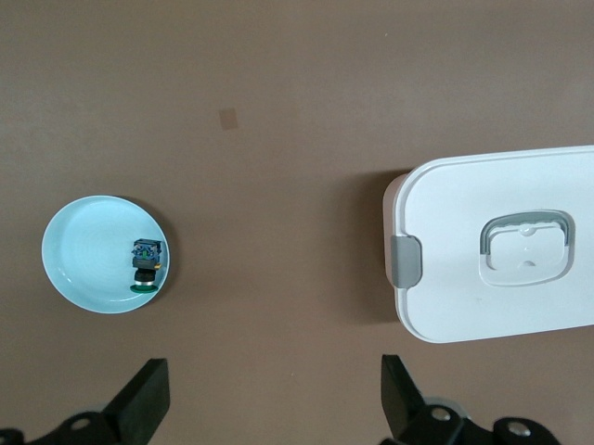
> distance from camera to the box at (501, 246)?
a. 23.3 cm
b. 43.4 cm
b
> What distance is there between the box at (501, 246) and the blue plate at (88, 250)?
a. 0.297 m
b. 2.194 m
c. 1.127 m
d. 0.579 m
d
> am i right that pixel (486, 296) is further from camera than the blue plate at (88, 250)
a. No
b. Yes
a
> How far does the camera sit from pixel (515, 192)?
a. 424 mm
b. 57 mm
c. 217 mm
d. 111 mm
a
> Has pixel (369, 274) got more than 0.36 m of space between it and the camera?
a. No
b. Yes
b
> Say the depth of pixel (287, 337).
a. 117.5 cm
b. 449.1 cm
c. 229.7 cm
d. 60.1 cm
d
